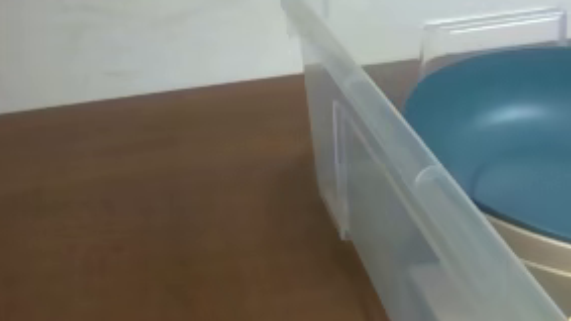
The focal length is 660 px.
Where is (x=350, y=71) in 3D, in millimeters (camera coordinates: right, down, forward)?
(27, -39, 296)

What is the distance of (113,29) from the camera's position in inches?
22.85

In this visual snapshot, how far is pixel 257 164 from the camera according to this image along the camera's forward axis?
1.614ft

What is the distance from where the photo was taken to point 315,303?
0.361 m

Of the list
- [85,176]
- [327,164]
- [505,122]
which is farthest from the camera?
[85,176]

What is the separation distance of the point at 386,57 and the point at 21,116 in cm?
34.7

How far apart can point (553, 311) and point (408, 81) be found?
31.1cm

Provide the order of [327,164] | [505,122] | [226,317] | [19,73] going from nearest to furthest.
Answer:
[226,317] → [327,164] → [505,122] → [19,73]

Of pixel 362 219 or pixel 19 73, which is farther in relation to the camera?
pixel 19 73

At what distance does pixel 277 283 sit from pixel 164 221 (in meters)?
0.099

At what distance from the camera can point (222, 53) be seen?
612mm

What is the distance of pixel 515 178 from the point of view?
405 mm

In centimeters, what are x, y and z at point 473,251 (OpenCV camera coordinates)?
(5.2, 2.6, 19.2)

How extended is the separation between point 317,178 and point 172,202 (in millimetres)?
102

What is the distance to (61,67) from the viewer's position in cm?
58.6

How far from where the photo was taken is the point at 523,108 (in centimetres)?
43.6

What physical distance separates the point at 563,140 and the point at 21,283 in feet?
1.135

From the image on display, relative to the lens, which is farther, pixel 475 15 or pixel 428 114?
pixel 475 15

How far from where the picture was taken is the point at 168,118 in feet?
1.867

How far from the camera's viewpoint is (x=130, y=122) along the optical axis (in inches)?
22.43

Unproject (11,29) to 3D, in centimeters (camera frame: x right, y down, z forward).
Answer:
(-24.5, -11.8, 56.1)

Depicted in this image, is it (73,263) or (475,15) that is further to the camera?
(475,15)

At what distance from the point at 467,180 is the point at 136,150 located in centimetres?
25.6
